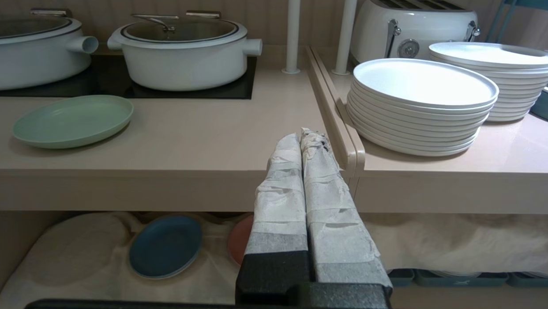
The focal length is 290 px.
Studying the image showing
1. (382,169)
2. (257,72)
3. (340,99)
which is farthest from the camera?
(257,72)

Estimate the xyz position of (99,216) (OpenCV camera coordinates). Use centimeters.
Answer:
(-53.1, 18.9, 86.1)

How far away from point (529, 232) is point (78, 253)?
1173 mm

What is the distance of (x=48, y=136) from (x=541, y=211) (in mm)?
881

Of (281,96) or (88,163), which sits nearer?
(88,163)

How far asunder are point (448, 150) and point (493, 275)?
1.968ft

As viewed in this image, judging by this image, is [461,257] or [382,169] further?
[461,257]

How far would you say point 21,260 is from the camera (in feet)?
2.470

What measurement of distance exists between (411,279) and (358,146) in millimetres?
527

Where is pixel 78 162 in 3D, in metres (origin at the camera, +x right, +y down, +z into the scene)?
(-0.305, 0.012, 0.444)

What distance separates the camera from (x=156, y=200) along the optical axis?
0.465m

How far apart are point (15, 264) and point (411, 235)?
1001 mm

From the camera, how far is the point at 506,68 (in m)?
0.507

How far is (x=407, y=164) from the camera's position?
0.446 meters

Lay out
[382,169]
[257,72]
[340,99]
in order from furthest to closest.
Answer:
[257,72], [340,99], [382,169]

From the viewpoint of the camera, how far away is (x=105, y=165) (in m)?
0.437

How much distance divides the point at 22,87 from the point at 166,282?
1.888 feet

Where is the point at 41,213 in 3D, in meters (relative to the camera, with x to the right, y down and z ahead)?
(-0.666, 0.170, 0.813)

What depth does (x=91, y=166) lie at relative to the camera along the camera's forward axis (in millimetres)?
433

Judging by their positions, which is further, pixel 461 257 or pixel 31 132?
pixel 461 257

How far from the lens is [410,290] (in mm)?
770

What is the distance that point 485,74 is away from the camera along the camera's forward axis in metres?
0.525

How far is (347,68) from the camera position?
833 millimetres
